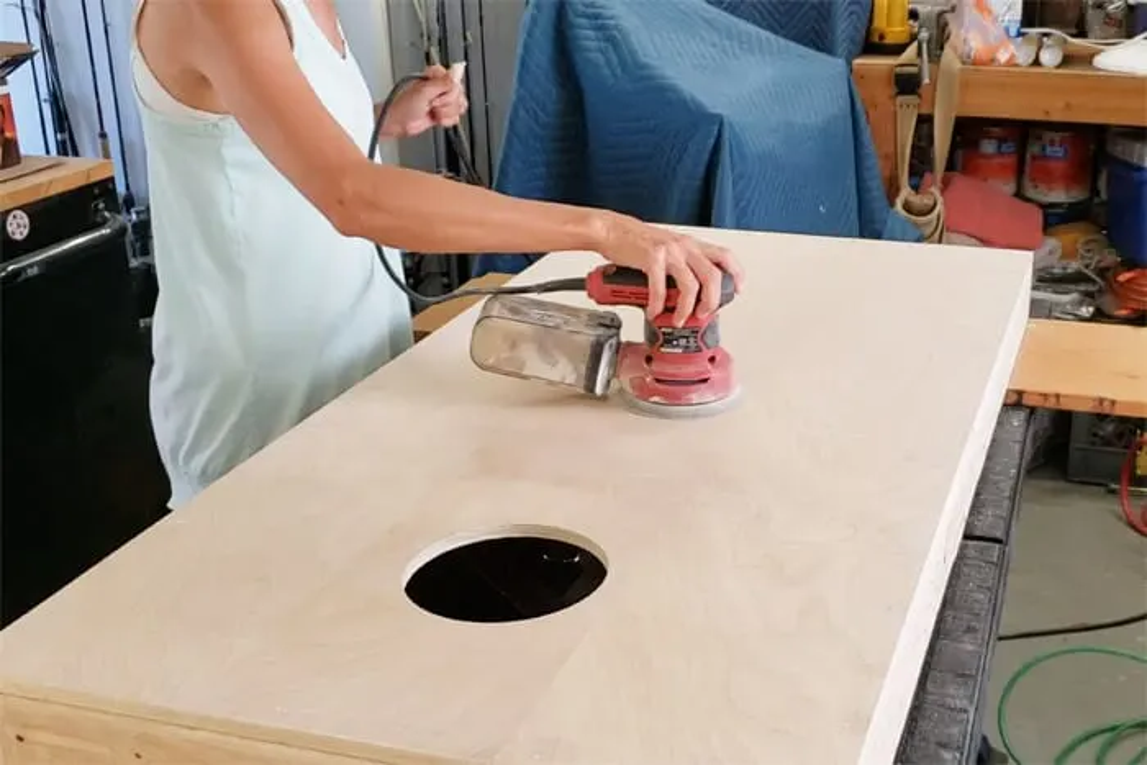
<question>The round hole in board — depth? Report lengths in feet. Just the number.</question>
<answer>5.3</answer>
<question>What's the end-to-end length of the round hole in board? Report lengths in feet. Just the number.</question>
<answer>0.5</answer>
